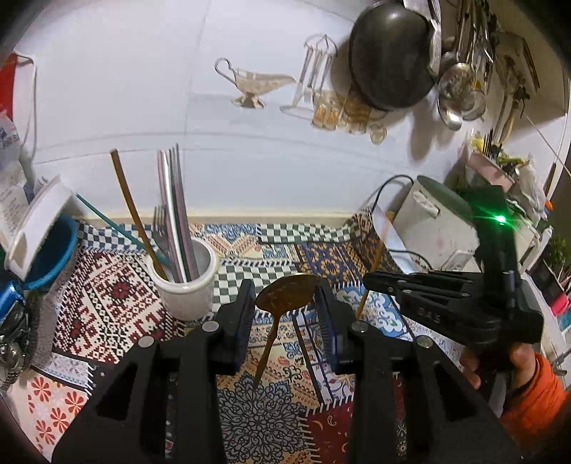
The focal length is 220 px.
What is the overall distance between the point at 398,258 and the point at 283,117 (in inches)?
15.91

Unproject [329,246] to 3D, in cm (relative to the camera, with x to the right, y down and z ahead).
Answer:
(10.1, 3.8, 50.1)

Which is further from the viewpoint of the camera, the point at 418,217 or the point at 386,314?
the point at 418,217

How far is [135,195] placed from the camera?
345 mm

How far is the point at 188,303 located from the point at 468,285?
0.312m

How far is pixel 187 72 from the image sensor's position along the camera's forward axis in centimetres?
24.6

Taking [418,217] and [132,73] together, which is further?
[418,217]

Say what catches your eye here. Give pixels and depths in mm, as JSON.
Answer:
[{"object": "brass spoon", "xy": [285, 293], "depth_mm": 122}, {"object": "white ceramic utensil holder", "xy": [186, 289], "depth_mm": 228}, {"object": "patterned mat", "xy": [106, 296], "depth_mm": 256}]

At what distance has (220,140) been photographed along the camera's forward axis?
0.342m

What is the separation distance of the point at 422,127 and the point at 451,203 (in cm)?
22.8

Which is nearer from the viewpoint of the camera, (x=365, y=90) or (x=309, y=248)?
(x=365, y=90)

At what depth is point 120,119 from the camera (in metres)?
0.248

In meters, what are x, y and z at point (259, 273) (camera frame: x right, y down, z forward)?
(-0.048, 0.078, 0.387)

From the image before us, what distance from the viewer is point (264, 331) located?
303 mm

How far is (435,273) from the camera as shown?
0.635 ft

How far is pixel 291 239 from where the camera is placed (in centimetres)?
47.9

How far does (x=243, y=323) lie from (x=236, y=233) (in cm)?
36.0

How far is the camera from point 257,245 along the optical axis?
1.464 ft
